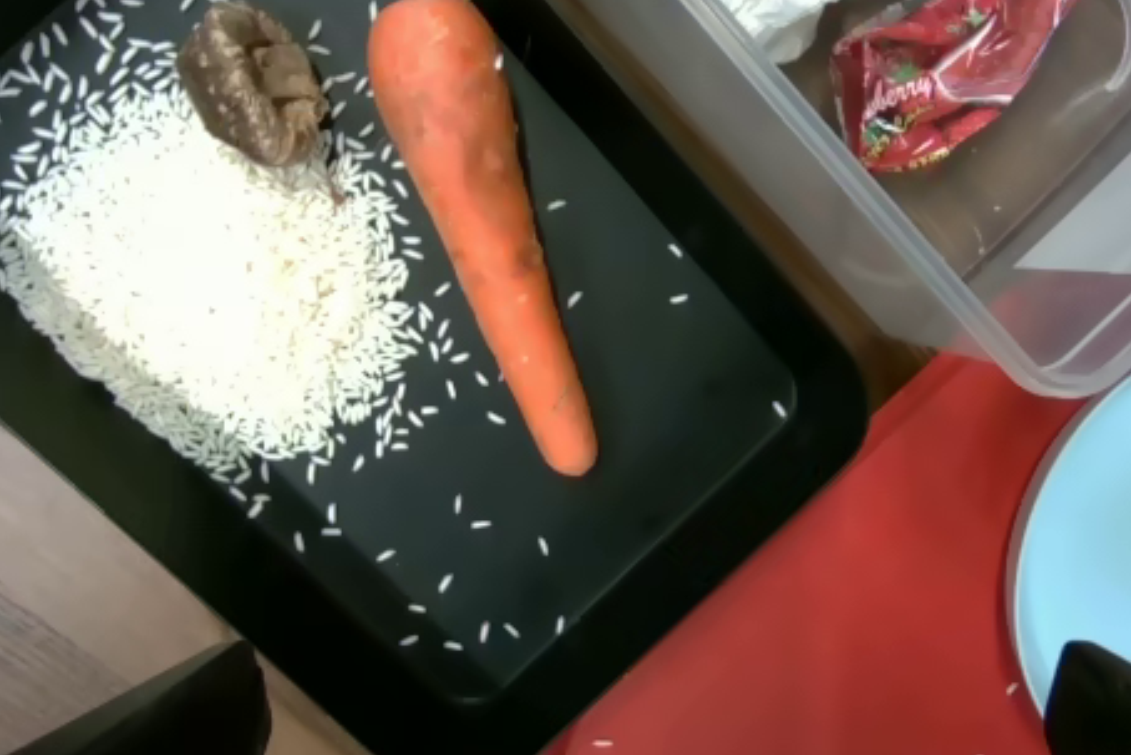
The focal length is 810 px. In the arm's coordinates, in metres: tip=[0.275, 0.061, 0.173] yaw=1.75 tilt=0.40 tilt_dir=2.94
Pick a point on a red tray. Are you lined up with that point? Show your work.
Red tray: at (820, 721)
Going straight down, the gripper lands at: (577, 455)
Offset right in the image ≈ 0.092 m
Offset up in the image ≈ -0.105 m
Image right, in the arm's axes = (cos(yaw), sin(yaw)) = (cos(1.75), sin(1.75)) = (-0.178, 0.984)
Image up, in the arm's axes = (-sin(yaw), cos(yaw)) = (-0.984, -0.178)
Move = offset right * image right + offset up * image up = 0.092 * (-0.178, 0.984) + (-0.105) * (-0.984, -0.178) = (0.087, 0.109) m
New position = tip + move = (0.275, 0.061) + (0.087, 0.109) = (0.362, 0.170) m
Length of the move = sqrt(0.087^2 + 0.109^2) = 0.139 m
Lined up (within 0.02 m)? 0.139 >= 0.02, so no
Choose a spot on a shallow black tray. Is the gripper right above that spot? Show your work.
Shallow black tray: at (708, 469)
Going straight down, the gripper lands at: (577, 455)
Offset right in the image ≈ 0.047 m
Offset up in the image ≈ -0.008 m
Image right, in the arm's axes = (cos(yaw), sin(yaw)) = (cos(1.75), sin(1.75)) = (-0.178, 0.984)
Image up, in the arm's axes = (-sin(yaw), cos(yaw)) = (-0.984, -0.178)
Move = offset right * image right + offset up * image up = 0.047 * (-0.178, 0.984) + (-0.008) * (-0.984, -0.178) = (0.000, 0.048) m
New position = tip + move = (0.275, 0.061) + (0.000, 0.048) = (0.275, 0.109) m
Length of the move = sqrt(0.000^2 + 0.048^2) = 0.048 m
Lined up (within 0.02 m)? 0.048 >= 0.02, so no
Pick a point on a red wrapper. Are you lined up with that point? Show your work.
Red wrapper: at (930, 68)
Going straight down, the gripper lands at: (577, 455)
Offset right in the image ≈ 0.118 m
Offset up in the image ≈ 0.130 m
Image right, in the arm's axes = (cos(yaw), sin(yaw)) = (cos(1.75), sin(1.75)) = (-0.178, 0.984)
Image up, in the arm's axes = (-sin(yaw), cos(yaw)) = (-0.984, -0.178)
Move = offset right * image right + offset up * image up = 0.118 * (-0.178, 0.984) + 0.130 * (-0.984, -0.178) = (-0.149, 0.093) m
New position = tip + move = (0.275, 0.061) + (-0.149, 0.093) = (0.126, 0.154) m
Length of the move = sqrt((-0.149)^2 + 0.093^2) = 0.176 m
Lined up (within 0.02 m)? 0.176 >= 0.02, so no
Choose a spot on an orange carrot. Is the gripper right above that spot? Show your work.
Orange carrot: at (439, 80)
Going straight down, the gripper lands at: (577, 455)
Offset right in the image ≈ -0.040 m
Offset up in the image ≈ 0.110 m
Image right, in the arm's axes = (cos(yaw), sin(yaw)) = (cos(1.75), sin(1.75)) = (-0.178, 0.984)
Image up, in the arm's axes = (-sin(yaw), cos(yaw)) = (-0.984, -0.178)
Move = offset right * image right + offset up * image up = -0.040 * (-0.178, 0.984) + 0.110 * (-0.984, -0.178) = (-0.101, -0.059) m
New position = tip + move = (0.275, 0.061) + (-0.101, -0.059) = (0.174, 0.002) m
Length of the move = sqrt((-0.101)^2 + (-0.059)^2) = 0.117 m
Lined up (within 0.02 m)? 0.117 >= 0.02, so no
